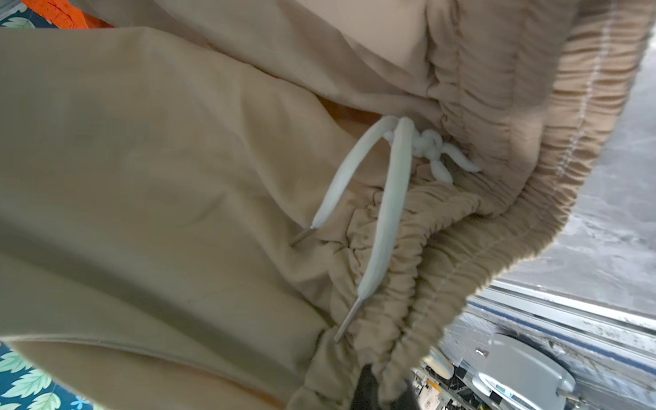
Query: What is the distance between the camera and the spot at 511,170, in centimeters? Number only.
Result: 10.4
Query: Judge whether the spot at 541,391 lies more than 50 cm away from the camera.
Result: no
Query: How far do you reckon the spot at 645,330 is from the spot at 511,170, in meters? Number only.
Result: 0.148
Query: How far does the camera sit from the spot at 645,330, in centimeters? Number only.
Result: 14.3
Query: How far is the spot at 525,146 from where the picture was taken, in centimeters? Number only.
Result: 9.4
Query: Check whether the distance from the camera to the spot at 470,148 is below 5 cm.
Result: no
